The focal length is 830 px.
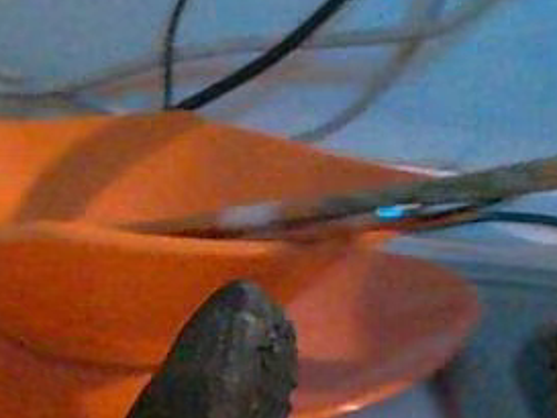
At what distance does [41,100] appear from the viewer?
447mm

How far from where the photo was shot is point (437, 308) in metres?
0.31

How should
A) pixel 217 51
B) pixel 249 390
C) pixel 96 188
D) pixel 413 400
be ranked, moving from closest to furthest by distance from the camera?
pixel 249 390
pixel 413 400
pixel 96 188
pixel 217 51

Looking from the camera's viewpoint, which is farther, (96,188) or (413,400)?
(96,188)

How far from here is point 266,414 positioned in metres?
0.09

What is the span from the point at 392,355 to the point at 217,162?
120 millimetres

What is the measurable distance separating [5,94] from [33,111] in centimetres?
1.6

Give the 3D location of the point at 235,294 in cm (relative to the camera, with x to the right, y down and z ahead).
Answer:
(-0.5, 1.0, 9.9)

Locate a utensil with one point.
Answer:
(388, 194)

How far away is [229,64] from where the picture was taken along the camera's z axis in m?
0.44

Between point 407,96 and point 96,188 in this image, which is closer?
point 96,188

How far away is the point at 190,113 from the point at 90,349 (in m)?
0.15

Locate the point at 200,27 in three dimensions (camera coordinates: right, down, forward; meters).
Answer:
(-0.039, -0.092, 0.438)

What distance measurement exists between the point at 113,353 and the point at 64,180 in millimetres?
112

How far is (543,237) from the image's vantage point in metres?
0.45

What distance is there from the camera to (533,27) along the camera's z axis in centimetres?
44.0

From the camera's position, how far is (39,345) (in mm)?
262

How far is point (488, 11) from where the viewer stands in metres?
0.44

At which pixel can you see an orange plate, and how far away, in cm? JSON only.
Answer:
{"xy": [82, 376], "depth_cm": 25.9}
